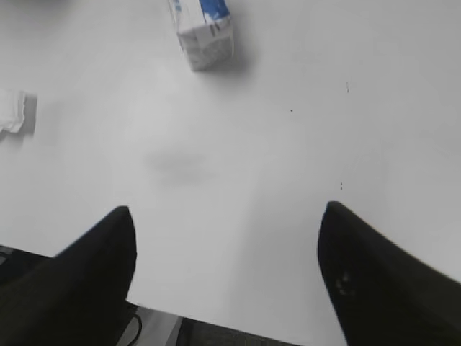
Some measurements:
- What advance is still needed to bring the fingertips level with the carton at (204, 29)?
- roughly 0.134 meters
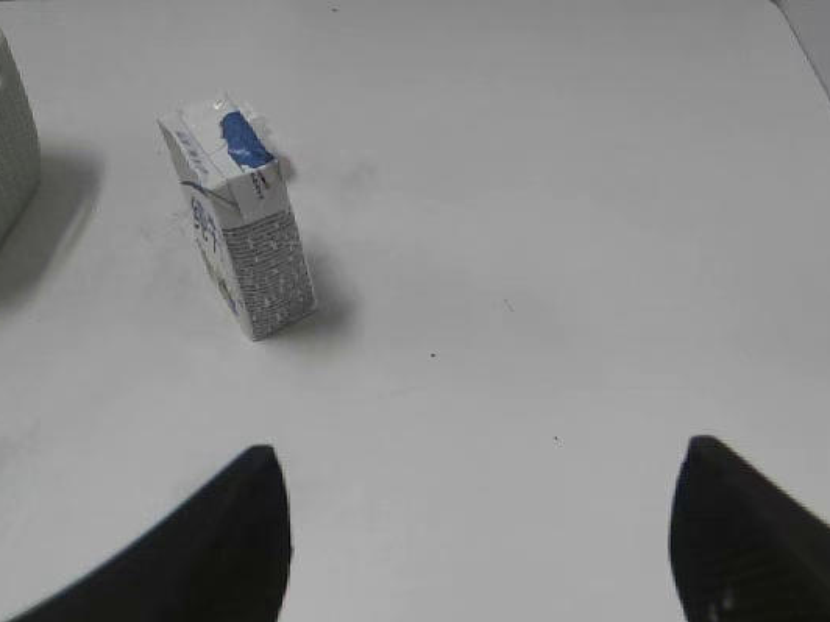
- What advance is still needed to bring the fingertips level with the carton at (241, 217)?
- roughly 0.238 meters
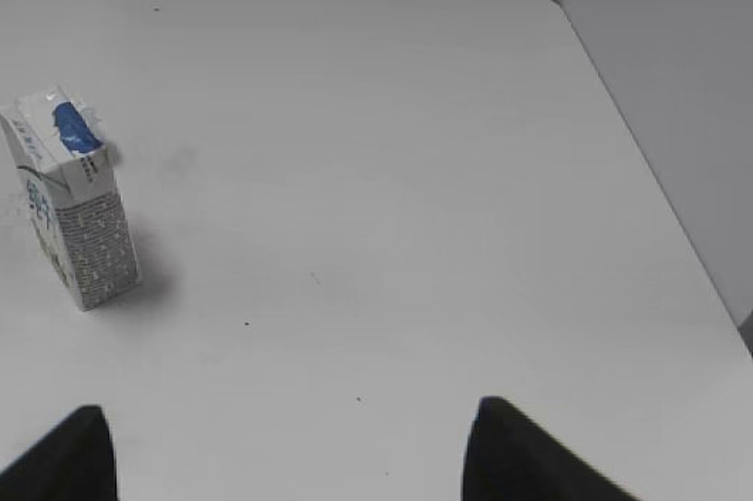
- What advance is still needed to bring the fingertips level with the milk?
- roughly 0.238 meters
